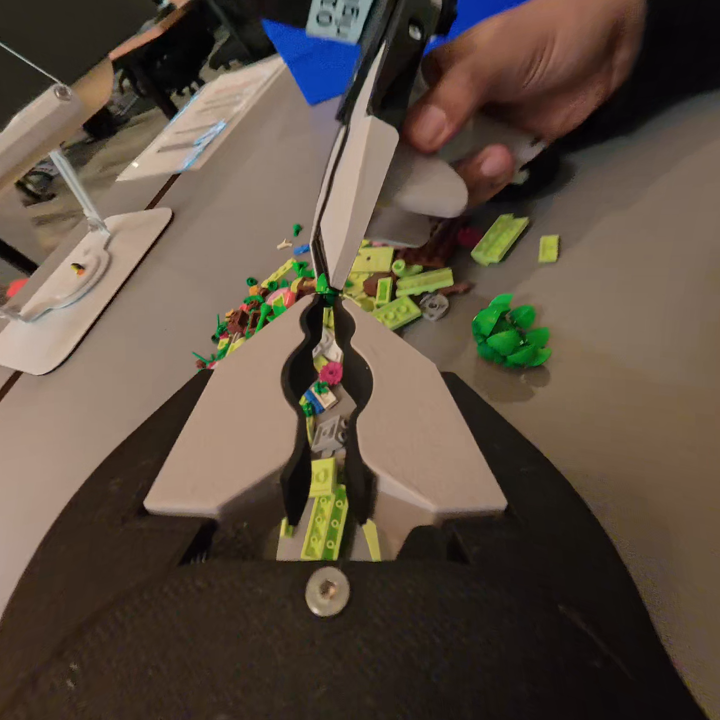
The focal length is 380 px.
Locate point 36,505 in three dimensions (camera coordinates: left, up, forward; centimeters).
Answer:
(22.2, -9.8, 24.7)

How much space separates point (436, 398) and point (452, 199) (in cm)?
11.0

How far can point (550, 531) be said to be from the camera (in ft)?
0.216

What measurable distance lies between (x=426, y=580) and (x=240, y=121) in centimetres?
59.7

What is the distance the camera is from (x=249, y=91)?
1.788ft

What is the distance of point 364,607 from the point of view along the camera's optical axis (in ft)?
0.169

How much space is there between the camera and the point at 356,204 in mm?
139

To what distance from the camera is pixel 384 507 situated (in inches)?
2.88

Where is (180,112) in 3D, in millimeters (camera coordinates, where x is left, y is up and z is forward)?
(326, 447, 623)

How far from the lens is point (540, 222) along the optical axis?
0.221 metres

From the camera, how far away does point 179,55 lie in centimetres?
201.2

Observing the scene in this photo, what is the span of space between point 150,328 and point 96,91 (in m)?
0.218

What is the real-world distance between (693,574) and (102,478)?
0.169 m

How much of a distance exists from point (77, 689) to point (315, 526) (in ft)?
0.439

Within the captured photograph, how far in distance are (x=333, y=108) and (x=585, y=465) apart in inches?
16.77

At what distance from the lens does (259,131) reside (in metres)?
0.449

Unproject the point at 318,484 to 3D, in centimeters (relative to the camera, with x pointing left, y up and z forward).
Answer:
(2.0, -5.5, 17.4)

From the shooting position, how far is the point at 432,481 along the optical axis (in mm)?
72
